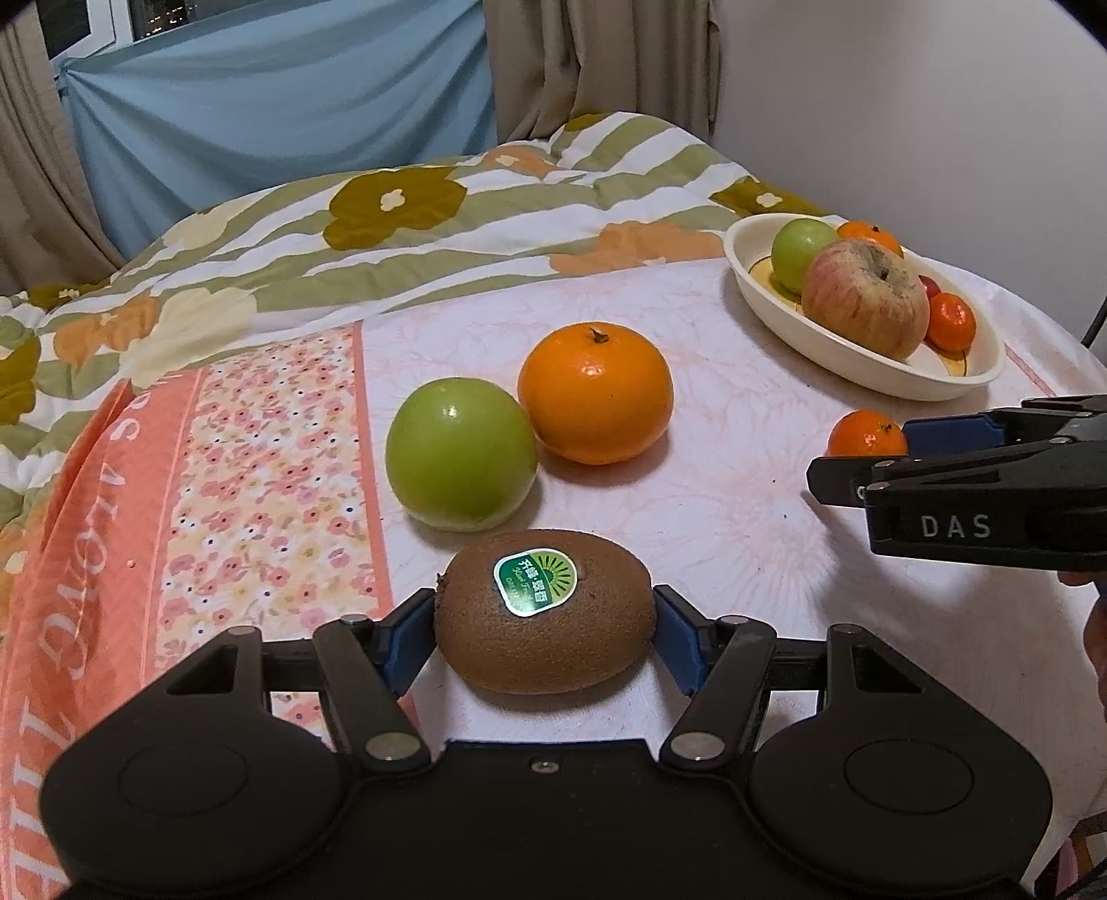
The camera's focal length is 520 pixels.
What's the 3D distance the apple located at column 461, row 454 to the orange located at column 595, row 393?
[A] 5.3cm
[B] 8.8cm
A
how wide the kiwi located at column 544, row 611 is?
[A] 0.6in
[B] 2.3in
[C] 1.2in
B
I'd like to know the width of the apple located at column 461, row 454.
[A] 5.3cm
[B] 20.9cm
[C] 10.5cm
A
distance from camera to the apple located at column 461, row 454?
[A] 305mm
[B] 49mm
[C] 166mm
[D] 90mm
C
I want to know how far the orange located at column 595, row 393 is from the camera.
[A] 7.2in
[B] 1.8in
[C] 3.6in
A
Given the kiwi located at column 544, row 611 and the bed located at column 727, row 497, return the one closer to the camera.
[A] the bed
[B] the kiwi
B
